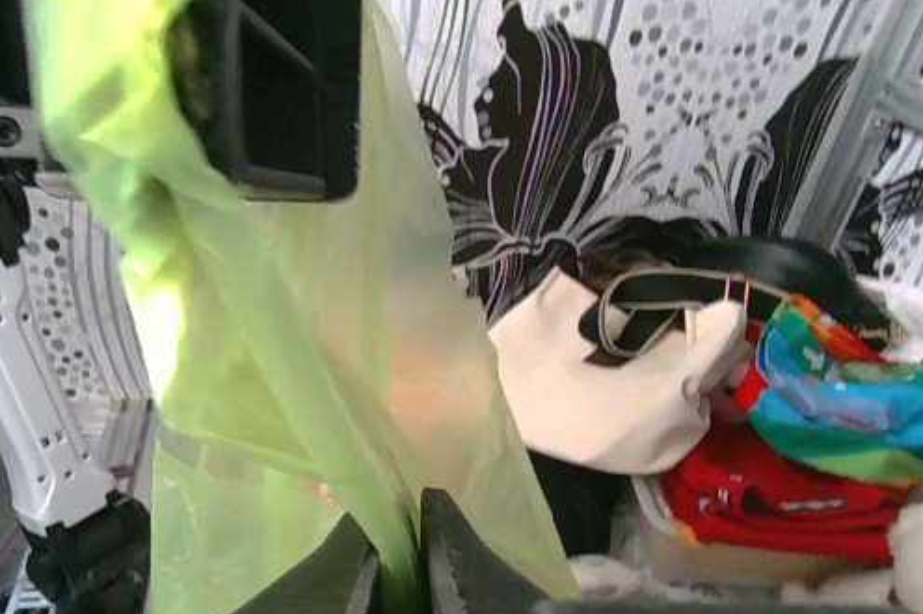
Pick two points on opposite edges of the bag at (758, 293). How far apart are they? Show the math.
Physical size ≈ 25.6 cm
Edges: (600, 300), (863, 290)
Size in pixels = sqrt((863 - 600)^2 + (300 - 290)^2) = 263 px
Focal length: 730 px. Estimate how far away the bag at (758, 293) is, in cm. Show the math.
Distance = focal length * physical size / size in pixels = 730 * 25.6 / 263 = 71.1 cm
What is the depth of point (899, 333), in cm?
72.6
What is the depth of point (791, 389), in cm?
66.6
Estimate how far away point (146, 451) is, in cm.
83.1
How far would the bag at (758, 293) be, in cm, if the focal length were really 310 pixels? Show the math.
Distance = focal length * physical size / size in pixels = 310 * 25.6 / 263 = 30.2 cm
